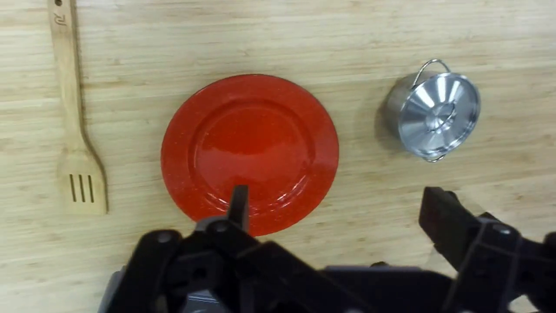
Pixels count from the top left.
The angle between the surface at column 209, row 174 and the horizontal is 3°.
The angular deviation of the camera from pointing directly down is 27°.
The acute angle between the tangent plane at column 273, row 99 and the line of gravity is 69°.
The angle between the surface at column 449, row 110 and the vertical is 89°.
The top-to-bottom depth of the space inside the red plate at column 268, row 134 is 1.9 cm.
